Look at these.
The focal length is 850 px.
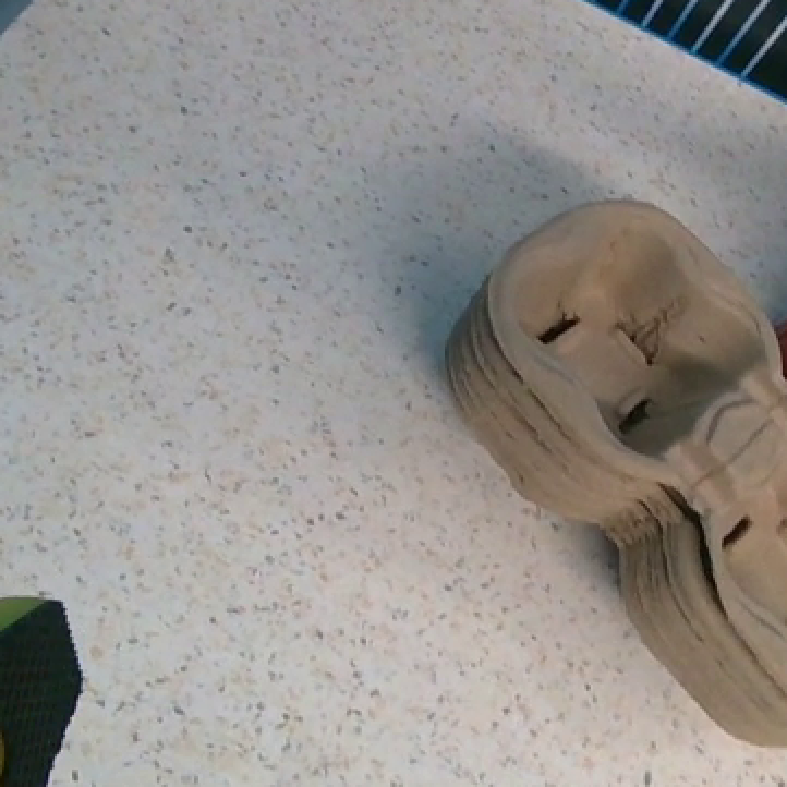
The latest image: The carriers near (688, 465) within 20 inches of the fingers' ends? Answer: Yes
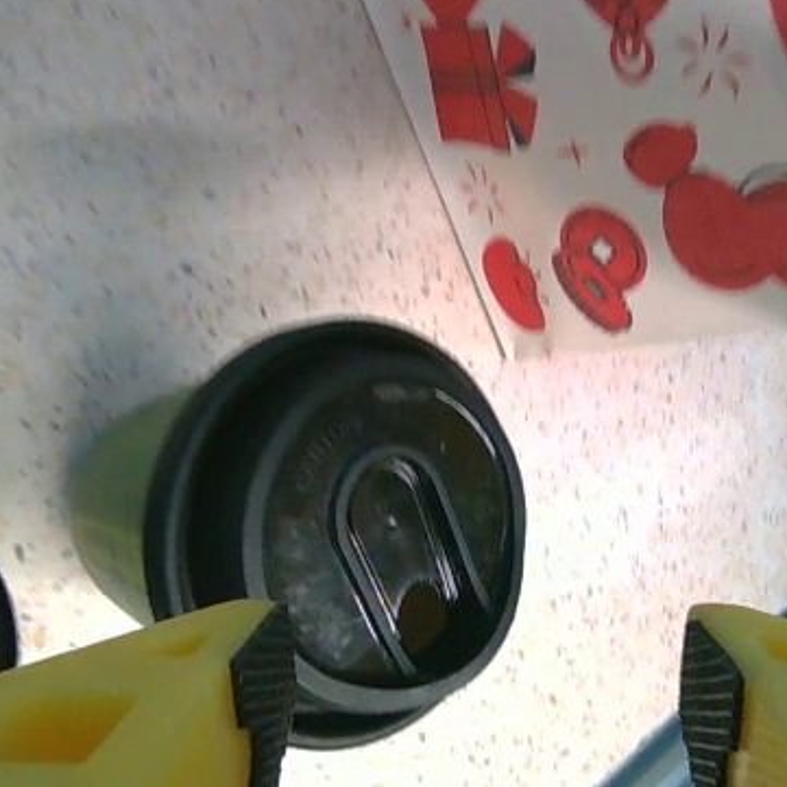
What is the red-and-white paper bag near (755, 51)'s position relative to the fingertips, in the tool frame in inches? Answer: Roughly 2.8 inches to the right, 1.4 inches up and 6.8 inches forward.
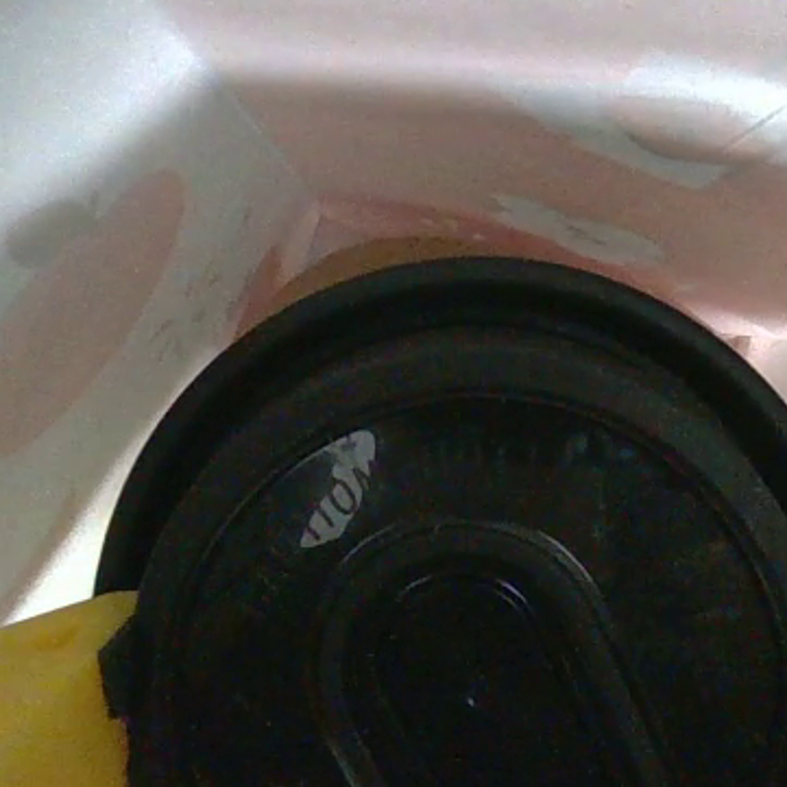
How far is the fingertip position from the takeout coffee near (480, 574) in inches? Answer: approx 0.7 inches
